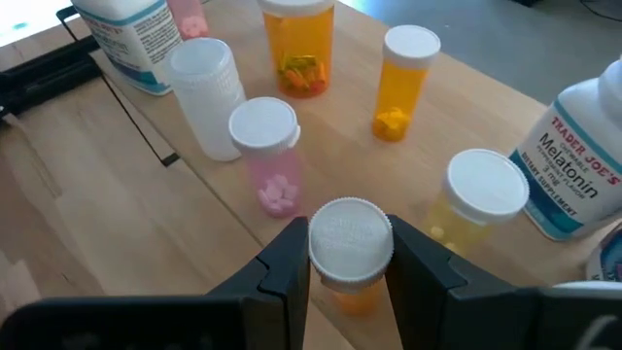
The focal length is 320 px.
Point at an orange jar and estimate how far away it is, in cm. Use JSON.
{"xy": [295, 44], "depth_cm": 18.1}
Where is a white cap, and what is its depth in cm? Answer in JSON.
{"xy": [352, 255], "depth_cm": 9.1}
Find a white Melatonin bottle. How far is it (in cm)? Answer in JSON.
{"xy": [573, 166], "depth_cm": 12.7}
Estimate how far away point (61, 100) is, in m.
0.435
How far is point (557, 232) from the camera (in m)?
0.150
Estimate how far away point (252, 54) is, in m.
0.249
